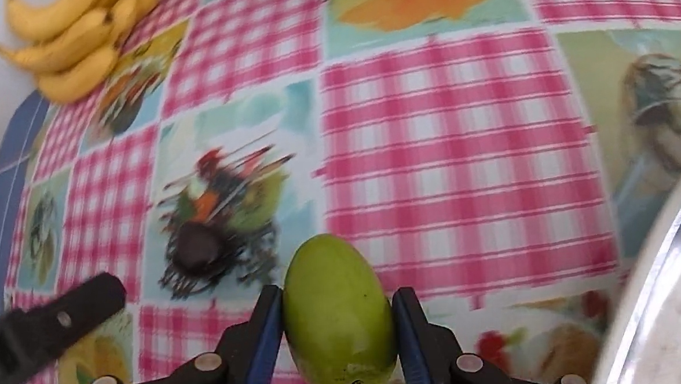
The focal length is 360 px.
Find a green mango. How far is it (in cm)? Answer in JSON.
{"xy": [339, 315], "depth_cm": 10.2}
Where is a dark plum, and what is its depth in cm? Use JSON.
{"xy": [197, 245], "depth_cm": 15.8}
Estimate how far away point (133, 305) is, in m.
0.19
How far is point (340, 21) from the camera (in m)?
0.19
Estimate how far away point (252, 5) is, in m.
0.24
